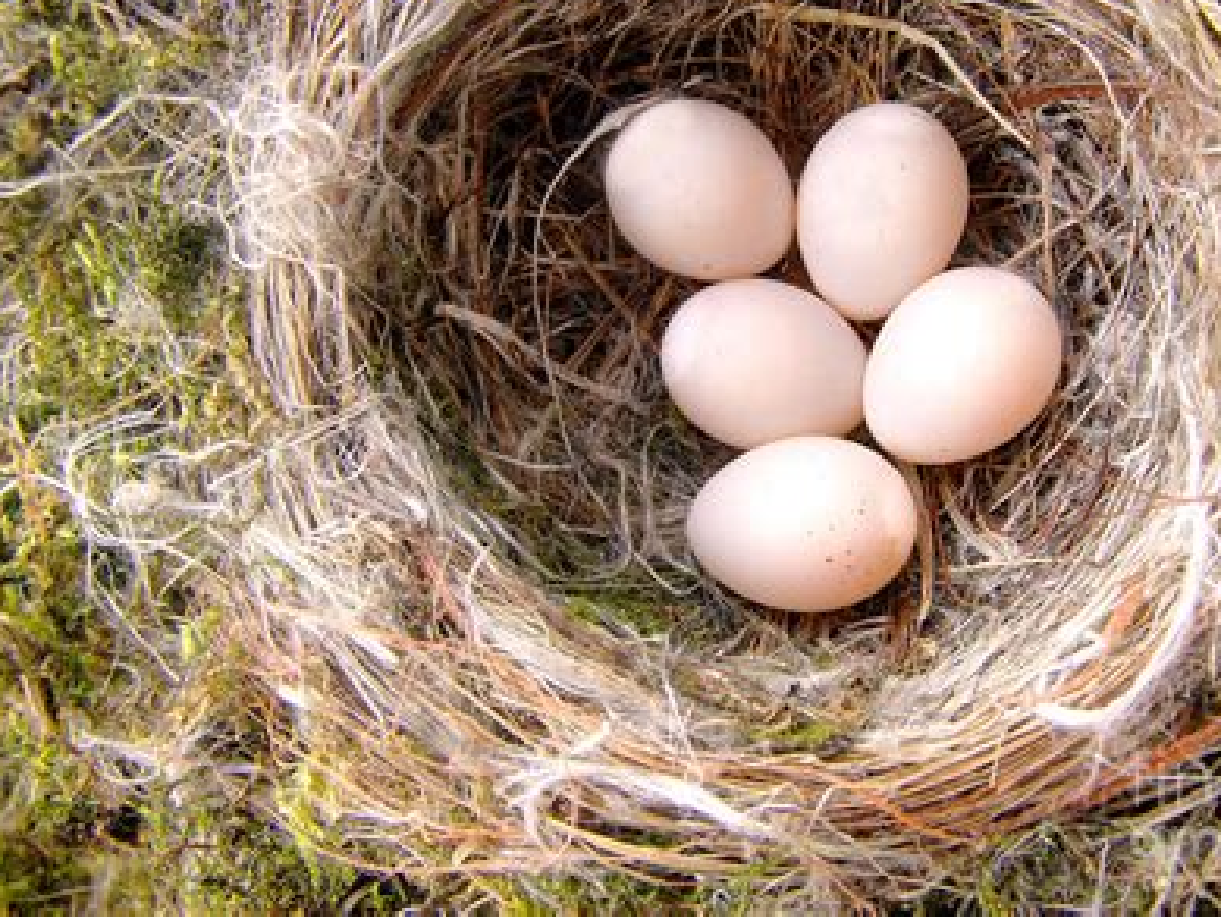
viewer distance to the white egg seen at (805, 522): 6.7 in
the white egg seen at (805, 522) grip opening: 0.6 in
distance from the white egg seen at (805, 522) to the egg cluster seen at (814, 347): 0.7 in
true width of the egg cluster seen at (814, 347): 1.6 in
